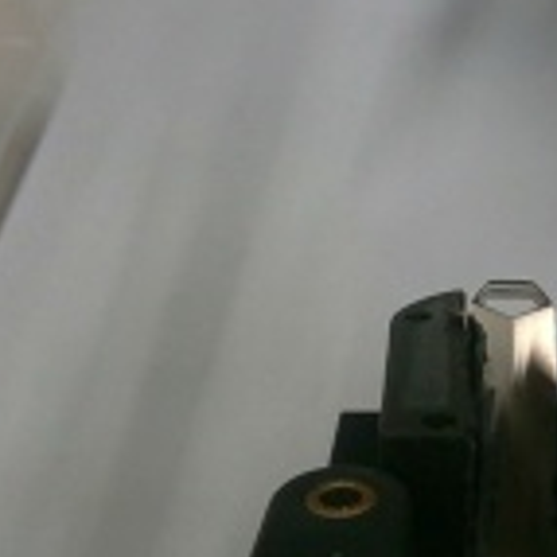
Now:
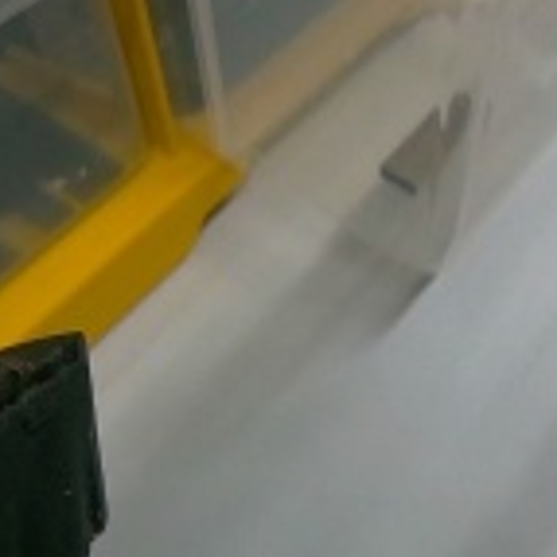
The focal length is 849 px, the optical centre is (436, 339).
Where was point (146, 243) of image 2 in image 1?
out of view
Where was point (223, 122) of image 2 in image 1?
out of view
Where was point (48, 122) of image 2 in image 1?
out of view
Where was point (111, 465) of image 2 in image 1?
out of view
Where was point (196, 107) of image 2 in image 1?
out of view
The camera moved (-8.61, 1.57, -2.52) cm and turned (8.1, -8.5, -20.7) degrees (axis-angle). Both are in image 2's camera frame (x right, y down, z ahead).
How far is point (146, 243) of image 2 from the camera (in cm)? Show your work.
In image 1: out of view, so can't triangulate
Estimated depth ~ 21.5 cm
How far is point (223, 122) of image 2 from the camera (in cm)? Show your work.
In image 1: out of view, so can't triangulate
Estimated depth ~ 20.9 cm
